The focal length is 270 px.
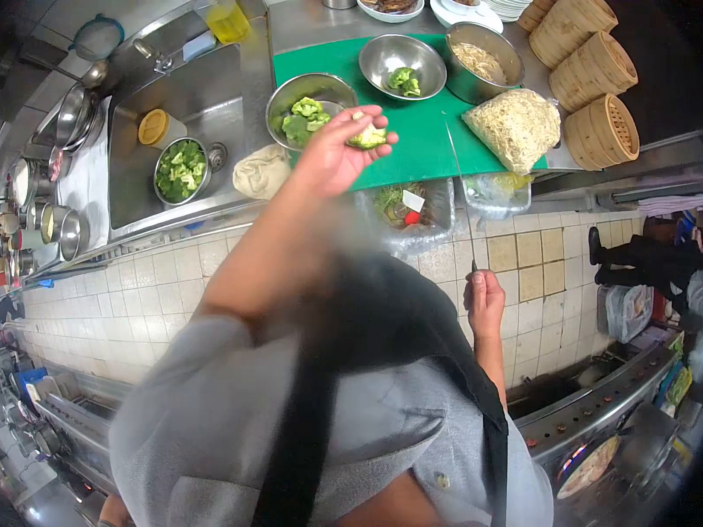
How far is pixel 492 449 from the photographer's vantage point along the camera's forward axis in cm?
15.8

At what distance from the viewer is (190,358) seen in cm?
19.1

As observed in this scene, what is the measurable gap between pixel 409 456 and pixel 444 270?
4.232 feet

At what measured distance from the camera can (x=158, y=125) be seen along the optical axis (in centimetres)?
66.7

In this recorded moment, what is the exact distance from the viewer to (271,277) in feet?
1.063

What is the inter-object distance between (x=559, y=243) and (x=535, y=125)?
4.321 feet

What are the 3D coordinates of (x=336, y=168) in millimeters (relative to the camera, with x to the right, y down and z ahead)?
(-18, -118, 322)

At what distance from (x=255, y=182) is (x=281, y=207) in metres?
0.218

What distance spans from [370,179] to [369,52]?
0.905 feet

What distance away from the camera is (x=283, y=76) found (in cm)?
51.4

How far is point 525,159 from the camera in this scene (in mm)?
417

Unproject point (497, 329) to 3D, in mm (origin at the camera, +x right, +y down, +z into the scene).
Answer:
(259, 114, 417)

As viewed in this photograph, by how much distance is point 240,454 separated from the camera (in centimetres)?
12.0

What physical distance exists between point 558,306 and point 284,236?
70.00 inches

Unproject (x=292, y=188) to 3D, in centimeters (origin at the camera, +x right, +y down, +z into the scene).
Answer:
(-7.3, -9.5, 32.9)

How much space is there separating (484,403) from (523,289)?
1437 millimetres

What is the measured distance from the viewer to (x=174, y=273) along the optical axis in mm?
1450

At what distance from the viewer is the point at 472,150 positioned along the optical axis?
490mm
